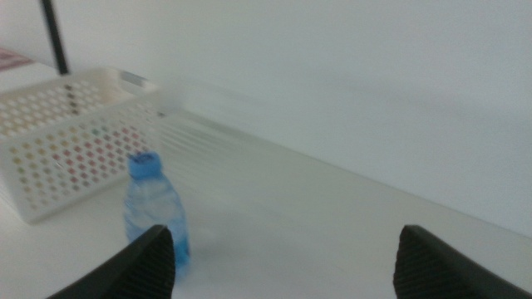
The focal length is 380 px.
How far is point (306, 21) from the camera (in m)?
0.60
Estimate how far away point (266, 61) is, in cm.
68.1
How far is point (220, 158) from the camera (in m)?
0.68
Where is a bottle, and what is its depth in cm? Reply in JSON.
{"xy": [152, 203], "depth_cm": 40.1}
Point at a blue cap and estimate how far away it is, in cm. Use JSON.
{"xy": [145, 164], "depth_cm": 38.0}
